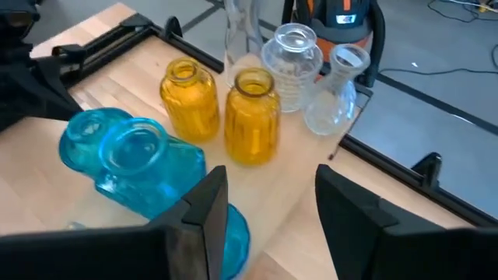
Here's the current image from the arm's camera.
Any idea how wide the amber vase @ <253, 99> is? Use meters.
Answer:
Maybe 0.054 m.
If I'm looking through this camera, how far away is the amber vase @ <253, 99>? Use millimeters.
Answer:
Approximately 234 mm.
